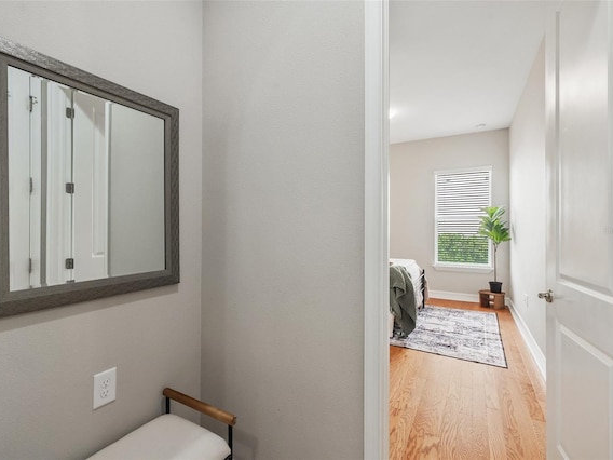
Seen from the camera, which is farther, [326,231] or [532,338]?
[532,338]

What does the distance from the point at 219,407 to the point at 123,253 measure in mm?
817

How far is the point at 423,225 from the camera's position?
221 inches

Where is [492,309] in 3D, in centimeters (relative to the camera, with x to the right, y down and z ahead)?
(272, 116, 473)

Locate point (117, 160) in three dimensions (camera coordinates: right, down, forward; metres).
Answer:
(-0.69, -0.25, 1.14)

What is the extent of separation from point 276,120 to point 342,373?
100 centimetres

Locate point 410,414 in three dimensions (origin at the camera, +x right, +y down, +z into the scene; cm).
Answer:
(68, 120, 209)

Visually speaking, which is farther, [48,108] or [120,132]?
[120,132]

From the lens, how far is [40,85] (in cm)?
92

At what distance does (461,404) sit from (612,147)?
1.86 metres

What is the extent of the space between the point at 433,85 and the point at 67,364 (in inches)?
151

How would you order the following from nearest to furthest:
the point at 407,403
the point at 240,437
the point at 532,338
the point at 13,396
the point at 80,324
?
1. the point at 13,396
2. the point at 80,324
3. the point at 240,437
4. the point at 407,403
5. the point at 532,338

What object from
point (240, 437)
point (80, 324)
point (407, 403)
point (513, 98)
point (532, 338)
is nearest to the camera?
point (80, 324)

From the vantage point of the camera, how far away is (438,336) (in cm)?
354

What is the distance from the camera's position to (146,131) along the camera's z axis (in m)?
1.23

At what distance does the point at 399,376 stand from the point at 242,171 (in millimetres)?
2156

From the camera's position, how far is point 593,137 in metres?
1.15

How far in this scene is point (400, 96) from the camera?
372 cm

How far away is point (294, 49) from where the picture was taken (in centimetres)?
125

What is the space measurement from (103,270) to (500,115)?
4984 mm

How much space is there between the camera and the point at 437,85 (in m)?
3.47

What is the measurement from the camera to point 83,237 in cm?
104

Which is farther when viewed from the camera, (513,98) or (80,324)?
(513,98)
